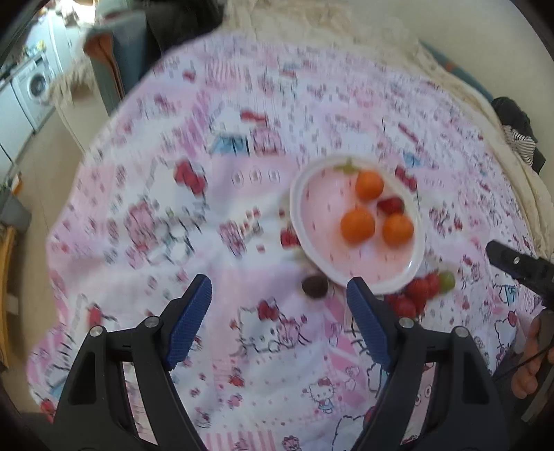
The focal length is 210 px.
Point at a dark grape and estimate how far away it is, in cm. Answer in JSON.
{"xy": [314, 286], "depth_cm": 20.0}
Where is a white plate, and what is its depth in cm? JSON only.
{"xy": [301, 222], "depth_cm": 23.5}
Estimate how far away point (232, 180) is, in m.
0.256
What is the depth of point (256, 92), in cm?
34.7
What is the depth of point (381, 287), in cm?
21.1
